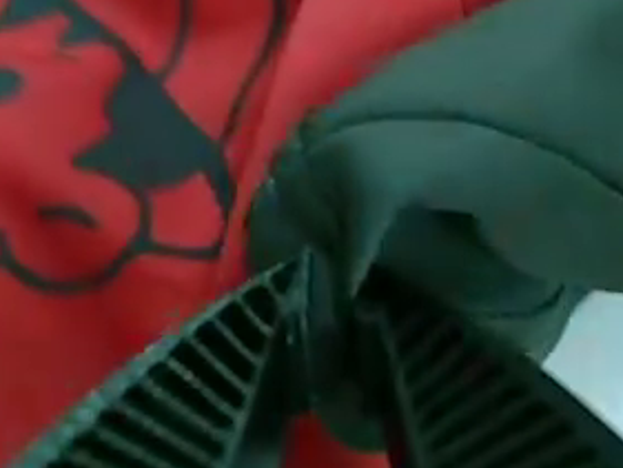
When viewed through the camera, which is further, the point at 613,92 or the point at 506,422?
the point at 613,92

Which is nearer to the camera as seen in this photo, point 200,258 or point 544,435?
point 544,435

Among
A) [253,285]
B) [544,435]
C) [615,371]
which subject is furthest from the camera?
[615,371]

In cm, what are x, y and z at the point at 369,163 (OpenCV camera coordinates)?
(0.8, -0.9, 13.4)

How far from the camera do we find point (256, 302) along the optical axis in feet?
0.418

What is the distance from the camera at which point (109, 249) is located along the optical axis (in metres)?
0.180

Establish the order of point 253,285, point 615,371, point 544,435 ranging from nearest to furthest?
point 544,435
point 253,285
point 615,371

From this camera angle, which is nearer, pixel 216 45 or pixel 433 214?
pixel 433 214

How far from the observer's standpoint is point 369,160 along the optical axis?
134 mm

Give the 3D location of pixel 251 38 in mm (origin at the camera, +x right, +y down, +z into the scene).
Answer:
(-12, -38, 195)

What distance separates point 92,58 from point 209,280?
52 mm

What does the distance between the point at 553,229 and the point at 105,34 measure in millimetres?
105

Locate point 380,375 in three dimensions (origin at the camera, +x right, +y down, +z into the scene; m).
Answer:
(0.008, 0.016, 0.118)

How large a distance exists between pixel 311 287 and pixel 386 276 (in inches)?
0.40

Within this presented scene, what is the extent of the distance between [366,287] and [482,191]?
21 mm

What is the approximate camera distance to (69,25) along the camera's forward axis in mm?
202

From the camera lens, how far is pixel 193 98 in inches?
7.75

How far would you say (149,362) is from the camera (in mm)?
111

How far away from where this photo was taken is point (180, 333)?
0.382 feet

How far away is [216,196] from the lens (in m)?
0.187

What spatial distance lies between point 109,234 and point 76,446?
0.085 m

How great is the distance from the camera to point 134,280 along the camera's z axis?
0.591 ft

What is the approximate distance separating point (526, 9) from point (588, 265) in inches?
1.55
